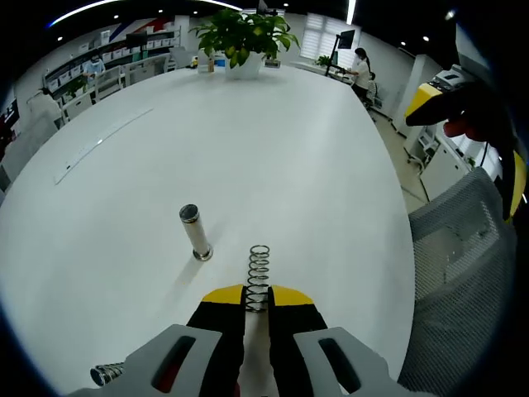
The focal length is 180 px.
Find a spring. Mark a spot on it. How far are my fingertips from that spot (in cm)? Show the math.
Where the fingertips would meet: at (265, 288), depth ≈ 11.6 cm
Spring: at (258, 271), depth ≈ 13.3 cm
Ahead = object depth - fingertip depth = 13.3 - 11.6 = 1.7 cm
Right of the fingertips ≈ -0.5 cm
Down from the fingertips ≈ -0.6 cm
Total distance = √(ahead² + right² + down²) = √(1.7² + (-0.5)² + (-0.6)²) = 1.9 cm
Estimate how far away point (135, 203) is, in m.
0.156
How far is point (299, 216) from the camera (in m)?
0.174
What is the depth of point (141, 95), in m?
0.421
